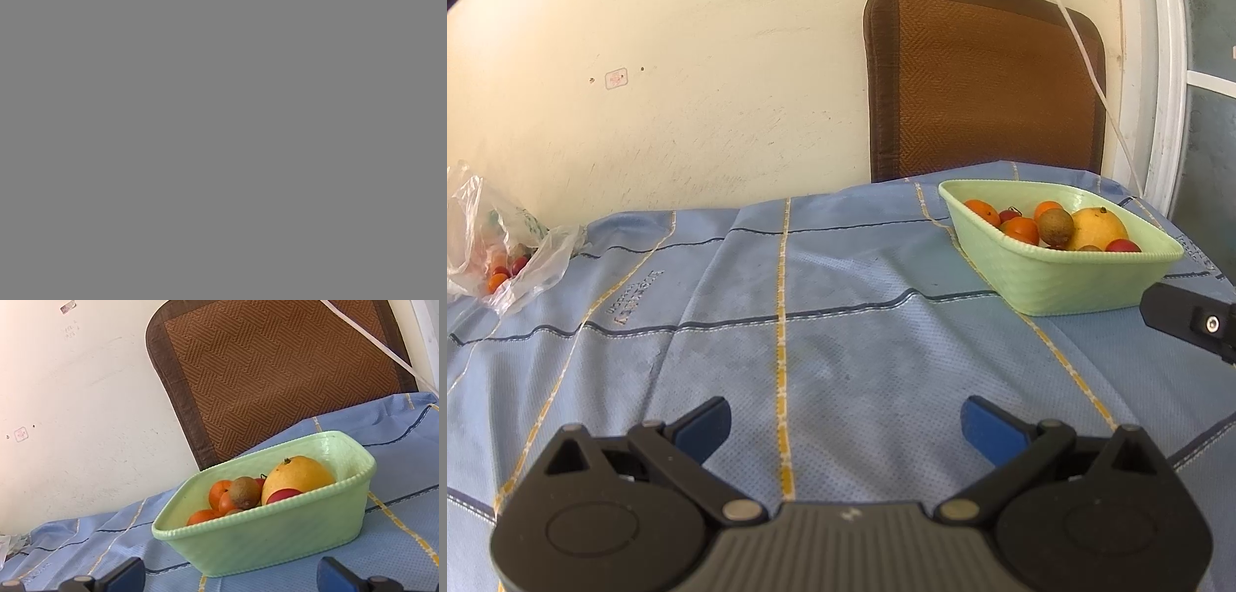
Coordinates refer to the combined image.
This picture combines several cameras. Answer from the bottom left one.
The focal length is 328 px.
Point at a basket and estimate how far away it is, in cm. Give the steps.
Position in the image: (272, 537)
Edges: (164, 541), (375, 474)
Span in pixels = sqrt((375 - 164)^2 + (541 - 474)^2) = 221 px
Real span ≈ 14.9 cm
Depth = focal length * real span / span in pixels = 328 * 14.9 / 221 = 22.1 cm
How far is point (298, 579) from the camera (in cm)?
20.7
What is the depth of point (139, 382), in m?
0.501
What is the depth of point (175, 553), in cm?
31.4
